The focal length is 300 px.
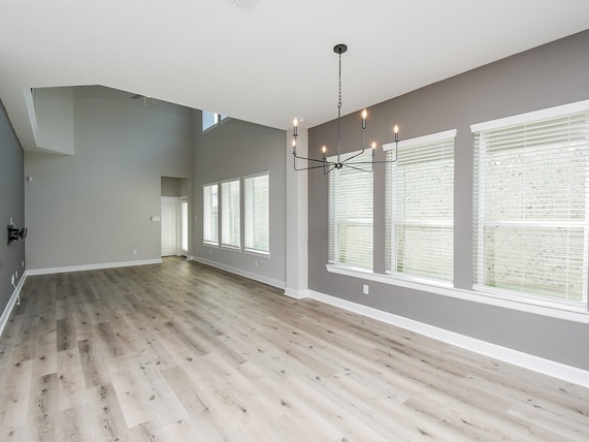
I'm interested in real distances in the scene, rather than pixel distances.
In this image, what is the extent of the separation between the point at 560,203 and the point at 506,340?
1330 millimetres

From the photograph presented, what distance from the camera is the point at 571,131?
254 cm

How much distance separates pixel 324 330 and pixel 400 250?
4.53 ft

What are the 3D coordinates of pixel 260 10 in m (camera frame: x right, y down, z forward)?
(-0.25, -1.53, 2.18)

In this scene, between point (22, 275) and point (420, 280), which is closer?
point (420, 280)

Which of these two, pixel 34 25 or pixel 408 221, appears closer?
pixel 34 25

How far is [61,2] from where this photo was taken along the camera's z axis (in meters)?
2.07

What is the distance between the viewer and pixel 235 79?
323 cm

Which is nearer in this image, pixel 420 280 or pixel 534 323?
pixel 534 323

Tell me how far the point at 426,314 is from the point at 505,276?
3.04 ft

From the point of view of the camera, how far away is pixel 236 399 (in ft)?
7.35

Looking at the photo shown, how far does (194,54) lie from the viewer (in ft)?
8.99

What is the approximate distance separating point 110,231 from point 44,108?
3.08 m

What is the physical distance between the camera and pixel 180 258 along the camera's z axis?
9.39 metres

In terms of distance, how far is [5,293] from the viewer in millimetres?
3965

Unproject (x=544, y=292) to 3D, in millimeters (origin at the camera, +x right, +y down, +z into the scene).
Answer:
(2233, 641, 2688)

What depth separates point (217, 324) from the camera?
149 inches

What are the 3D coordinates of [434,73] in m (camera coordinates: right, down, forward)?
(1.48, -1.55, 3.16)

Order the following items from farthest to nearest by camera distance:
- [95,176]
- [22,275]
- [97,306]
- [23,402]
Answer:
[95,176], [22,275], [97,306], [23,402]

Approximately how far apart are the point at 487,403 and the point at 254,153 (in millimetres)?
5426

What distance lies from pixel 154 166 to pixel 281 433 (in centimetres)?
816

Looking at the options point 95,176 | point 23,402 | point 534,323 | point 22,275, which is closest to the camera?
point 23,402

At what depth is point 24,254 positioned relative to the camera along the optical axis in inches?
257
